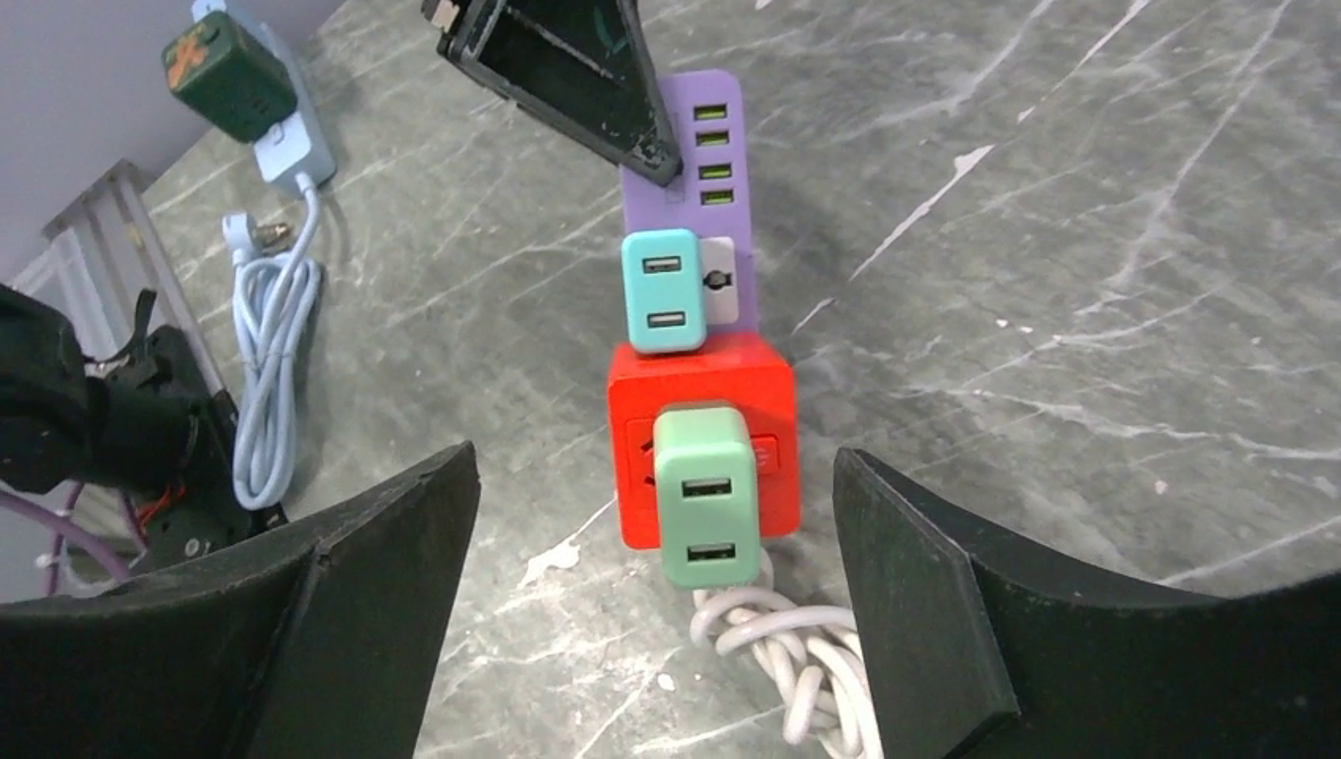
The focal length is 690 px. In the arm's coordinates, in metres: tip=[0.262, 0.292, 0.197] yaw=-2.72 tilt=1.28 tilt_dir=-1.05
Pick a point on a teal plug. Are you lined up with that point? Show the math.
Teal plug: pixel (706, 473)
Where the gripper would land if lowered vertically: (709, 500)
Error right in the picture ≈ 0.001 m
Error up in the picture ≈ 0.006 m
Picture right, in the arm's axes = (cos(yaw), sin(yaw)) = (cos(-2.72), sin(-2.72)) = (-0.912, -0.409)
Picture up, in the arm's axes = (-sin(yaw), cos(yaw)) = (0.409, -0.912)
Move = error right × picture right + error up × picture up = 0.001 × (-0.912, -0.409) + 0.006 × (0.409, -0.912) = (0.002, -0.006) m
New position = tip + move = (0.262, 0.292) + (0.002, -0.006) = (0.264, 0.286) m
Distance to move = √(0.002² + (-0.006)²) = 0.006 m
Lined up (within 0.02 m)? 0.006 < 0.02, so yes
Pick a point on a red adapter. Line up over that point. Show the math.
Red adapter: pixel (732, 372)
Where the gripper would land if lowered vertically: (709, 500)
Error right in the picture ≈ 0.003 m
Error up in the picture ≈ 0.044 m
Picture right, in the arm's axes = (cos(yaw), sin(yaw)) = (cos(-2.72), sin(-2.72)) = (-0.912, -0.409)
Picture up, in the arm's axes = (-sin(yaw), cos(yaw)) = (0.409, -0.912)
Move = error right × picture right + error up × picture up = 0.003 × (-0.912, -0.409) + 0.044 × (0.409, -0.912) = (0.015, -0.041) m
New position = tip + move = (0.262, 0.292) + (0.015, -0.041) = (0.277, 0.251) m
Distance to move = √(0.015² + (-0.041)²) = 0.044 m
Lined up before the move (within 0.02 m)? 0.044 ≥ 0.02, so no
